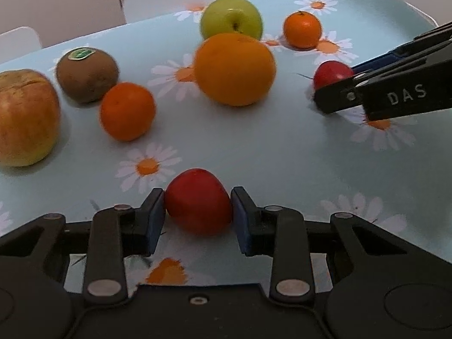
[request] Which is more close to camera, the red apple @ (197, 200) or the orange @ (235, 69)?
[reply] The red apple
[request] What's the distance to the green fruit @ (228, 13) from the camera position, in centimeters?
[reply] Roughly 25.2 centimeters
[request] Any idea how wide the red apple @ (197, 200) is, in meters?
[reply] Roughly 0.028 meters
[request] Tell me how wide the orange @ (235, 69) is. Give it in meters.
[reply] Roughly 0.056 meters
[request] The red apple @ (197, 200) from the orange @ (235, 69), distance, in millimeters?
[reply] Roughly 97 millimeters
